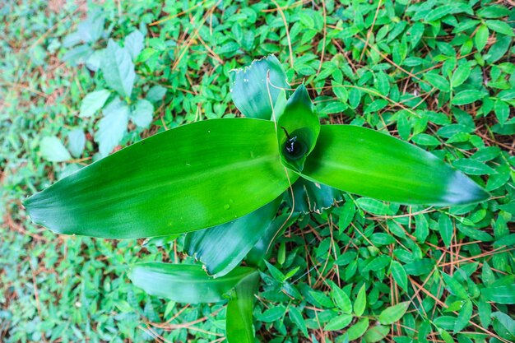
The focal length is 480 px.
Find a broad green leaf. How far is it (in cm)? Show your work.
Pixel: (168, 183)
Edge pixels: (32, 217), (276, 155)
Apparent size = sqrt((276 - 32)^2 + (217 - 155)^2) = 252 px
Actual size: about 24.8 cm
Distance = focal length * actual size / apparent size = 480 * 24.8 / 252 = 47.2 cm
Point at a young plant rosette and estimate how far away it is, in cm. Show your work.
Pixel: (238, 190)
Edge pixels: (38, 223), (462, 173)
Apparent size = sqrt((462 - 38)^2 + (223 - 173)^2) = 427 px
Actual size: about 43.3 cm
Distance = focal length * actual size / apparent size = 480 * 43.3 / 427 = 48.7 cm
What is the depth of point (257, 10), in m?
0.736
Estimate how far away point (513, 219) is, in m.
0.571
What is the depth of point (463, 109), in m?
0.625
